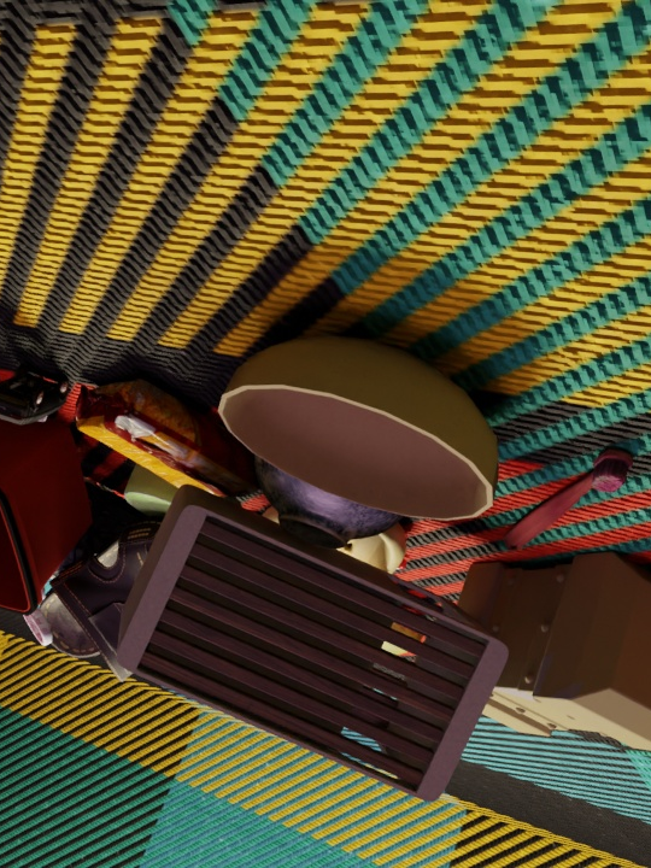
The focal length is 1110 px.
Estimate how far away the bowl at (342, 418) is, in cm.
59.4
